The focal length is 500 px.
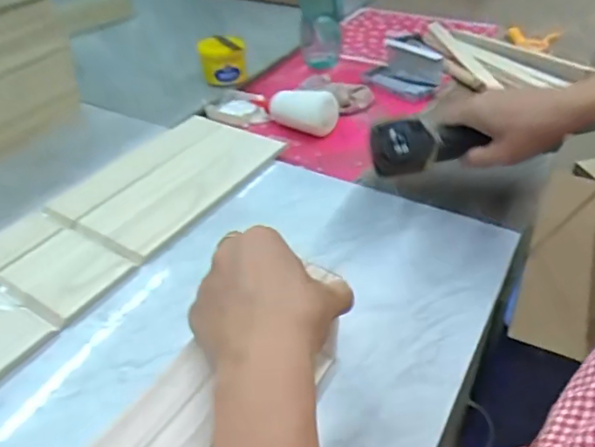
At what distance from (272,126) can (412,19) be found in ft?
1.683

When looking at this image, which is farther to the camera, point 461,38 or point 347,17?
point 347,17

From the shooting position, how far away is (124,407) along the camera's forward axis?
0.414 metres

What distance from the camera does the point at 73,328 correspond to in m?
0.465

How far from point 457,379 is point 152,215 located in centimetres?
36.8

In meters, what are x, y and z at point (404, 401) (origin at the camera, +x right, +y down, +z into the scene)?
(0.086, 0.143, 0.408)

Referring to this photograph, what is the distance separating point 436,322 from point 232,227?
242mm

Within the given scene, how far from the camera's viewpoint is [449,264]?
1.706ft

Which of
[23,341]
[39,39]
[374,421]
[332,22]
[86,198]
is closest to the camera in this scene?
[374,421]

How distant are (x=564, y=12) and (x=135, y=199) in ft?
4.294

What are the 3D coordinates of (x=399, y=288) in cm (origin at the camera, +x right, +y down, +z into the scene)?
(10.1, 6.4, 50.0)

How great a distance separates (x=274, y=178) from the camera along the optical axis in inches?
24.77

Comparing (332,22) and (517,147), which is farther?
(332,22)

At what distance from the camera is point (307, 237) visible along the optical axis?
54.9cm

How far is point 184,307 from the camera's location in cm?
48.5

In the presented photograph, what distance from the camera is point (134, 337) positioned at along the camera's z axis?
0.460m

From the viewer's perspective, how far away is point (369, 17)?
3.745ft

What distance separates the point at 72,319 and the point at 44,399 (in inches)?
3.18

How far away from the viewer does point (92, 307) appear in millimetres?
486

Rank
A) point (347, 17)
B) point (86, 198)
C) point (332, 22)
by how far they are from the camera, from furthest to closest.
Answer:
point (347, 17)
point (332, 22)
point (86, 198)

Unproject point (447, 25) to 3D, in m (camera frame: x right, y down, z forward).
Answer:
(0.314, -0.412, 1.052)

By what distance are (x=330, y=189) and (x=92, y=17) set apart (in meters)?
0.811

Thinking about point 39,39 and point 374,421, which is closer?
point 374,421
